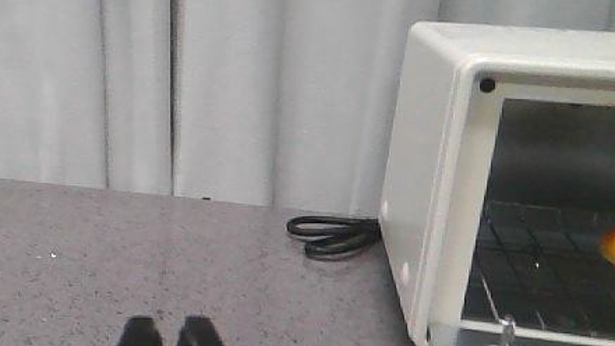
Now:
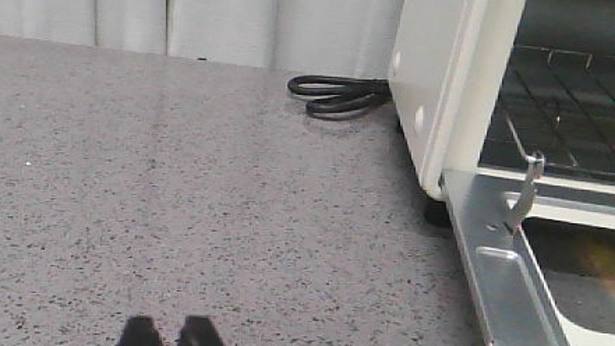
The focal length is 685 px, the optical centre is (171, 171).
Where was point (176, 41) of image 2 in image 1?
[181, 182]
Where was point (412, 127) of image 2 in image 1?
[400, 279]
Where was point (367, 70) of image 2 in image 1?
[361, 207]
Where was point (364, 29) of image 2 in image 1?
[356, 170]
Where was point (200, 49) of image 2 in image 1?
[204, 189]
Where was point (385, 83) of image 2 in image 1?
[377, 223]
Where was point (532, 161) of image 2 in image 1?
[504, 324]
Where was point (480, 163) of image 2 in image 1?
[464, 317]
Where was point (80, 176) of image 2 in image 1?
[93, 329]
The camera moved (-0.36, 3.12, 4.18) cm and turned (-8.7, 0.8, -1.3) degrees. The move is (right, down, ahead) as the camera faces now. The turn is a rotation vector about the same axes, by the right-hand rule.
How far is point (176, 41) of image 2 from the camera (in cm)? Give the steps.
In image 1: (181, 182)
Lens distortion: small
Without the rotation = (181, 182) rotated by (8.7, -0.8, 1.3) degrees = (172, 78)
Parallax in y = 78 - 41 = 37 px
Pixels from centre = 78 - 171 = -93 px
Depth = (focal length * move down - pixels from centre * move ahead) / parallax = (685 * 3.12 - (-93) * 4.18) / 37 = (2137.2 - (-388.74)) / 37 = 2525.94 / 37 = 68.3 cm
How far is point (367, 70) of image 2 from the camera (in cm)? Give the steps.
In image 1: (361, 207)
Lens distortion: small
Without the rotation = (361, 207) rotated by (8.7, -0.8, 1.3) degrees = (352, 107)
Parallax in y = 107 - 70 = 37 px
Pixels from centre = 107 - 171 = -64 px
Depth = (focal length * move down - pixels from centre * move ahead) / parallax = (685 * 3.12 - (-64) * 4.18) / 37 = (2137.2 - (-267.52)) / 37 = 2404.72 / 37 = 65.0 cm
